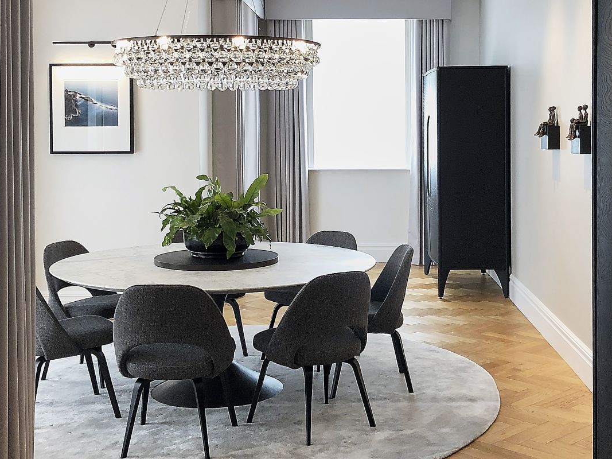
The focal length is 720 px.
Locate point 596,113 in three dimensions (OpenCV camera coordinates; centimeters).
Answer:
(74, -29, 182)

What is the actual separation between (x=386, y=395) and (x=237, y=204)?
1.17 metres

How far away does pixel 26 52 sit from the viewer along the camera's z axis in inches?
56.6

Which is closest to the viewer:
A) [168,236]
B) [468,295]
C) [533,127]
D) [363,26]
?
[168,236]

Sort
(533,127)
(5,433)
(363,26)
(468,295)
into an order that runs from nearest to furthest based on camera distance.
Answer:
(5,433) → (533,127) → (468,295) → (363,26)

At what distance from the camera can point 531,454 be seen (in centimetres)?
278

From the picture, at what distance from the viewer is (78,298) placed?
18.6 ft

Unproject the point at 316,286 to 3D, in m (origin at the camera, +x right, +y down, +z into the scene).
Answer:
(0.04, 0.22, 2.76)

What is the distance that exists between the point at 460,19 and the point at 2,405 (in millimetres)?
6707

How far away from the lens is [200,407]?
2.80 meters

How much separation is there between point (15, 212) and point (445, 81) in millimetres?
4789

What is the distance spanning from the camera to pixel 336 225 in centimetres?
757

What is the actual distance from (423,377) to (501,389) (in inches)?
16.1

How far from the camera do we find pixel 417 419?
316 centimetres

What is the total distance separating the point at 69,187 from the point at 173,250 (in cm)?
199

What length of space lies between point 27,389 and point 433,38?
6357 millimetres

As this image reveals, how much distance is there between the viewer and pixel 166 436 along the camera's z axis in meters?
3.01

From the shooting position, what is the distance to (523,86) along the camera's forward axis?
17.1 feet

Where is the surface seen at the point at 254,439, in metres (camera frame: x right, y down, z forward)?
(-0.21, 0.86, 2.96)

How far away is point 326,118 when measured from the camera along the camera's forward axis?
7548 mm

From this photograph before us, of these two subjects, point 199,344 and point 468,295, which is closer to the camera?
point 199,344

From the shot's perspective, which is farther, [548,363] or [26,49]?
[548,363]

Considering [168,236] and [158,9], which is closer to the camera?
[168,236]
